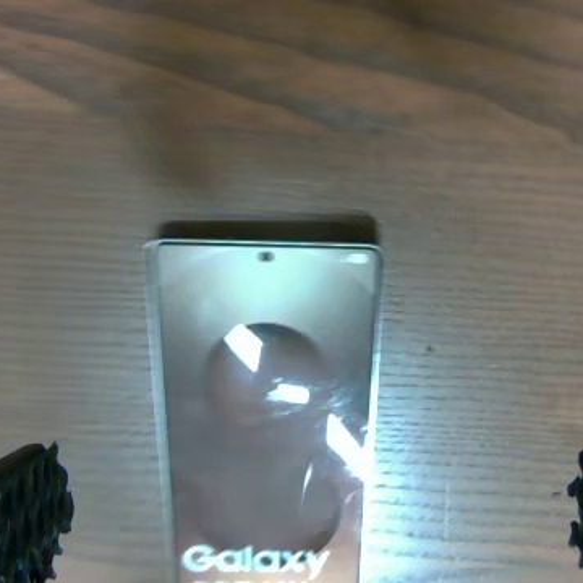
[request] How far is it, along the gripper's heading, from the fingertips to the phone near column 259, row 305 (cm)? Round it.
[reply] 9
[request] Identify whether the phone is left or right of the gripper in the image.
[reply] left
